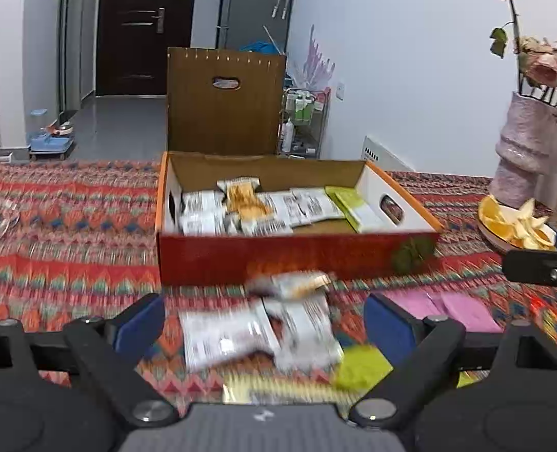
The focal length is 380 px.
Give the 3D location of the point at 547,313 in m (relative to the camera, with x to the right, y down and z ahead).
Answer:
(0.312, 0.106, 0.356)

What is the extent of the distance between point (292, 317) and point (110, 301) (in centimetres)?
17.8

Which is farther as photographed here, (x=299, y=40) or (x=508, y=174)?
(x=299, y=40)

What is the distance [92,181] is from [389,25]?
1.375 meters

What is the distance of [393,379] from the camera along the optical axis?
0.071 m

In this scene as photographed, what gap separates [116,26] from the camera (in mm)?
3813

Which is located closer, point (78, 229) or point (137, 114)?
point (78, 229)

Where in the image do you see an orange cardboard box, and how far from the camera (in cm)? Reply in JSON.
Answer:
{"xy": [293, 257], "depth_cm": 39.1}

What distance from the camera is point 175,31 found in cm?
405.8

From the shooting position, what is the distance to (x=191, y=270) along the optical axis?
374 mm

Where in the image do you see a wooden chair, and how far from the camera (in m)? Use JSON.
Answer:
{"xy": [224, 101], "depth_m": 1.183}

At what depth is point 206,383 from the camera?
287mm

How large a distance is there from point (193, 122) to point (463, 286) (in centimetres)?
98.2

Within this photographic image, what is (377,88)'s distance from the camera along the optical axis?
1.540 m

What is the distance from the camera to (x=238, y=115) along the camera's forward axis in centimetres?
120.7

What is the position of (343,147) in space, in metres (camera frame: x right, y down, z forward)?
(0.331, -0.395, 1.902)

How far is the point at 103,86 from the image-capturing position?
4123 millimetres

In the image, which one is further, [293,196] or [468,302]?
[293,196]

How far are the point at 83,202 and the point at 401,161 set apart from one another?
1163mm
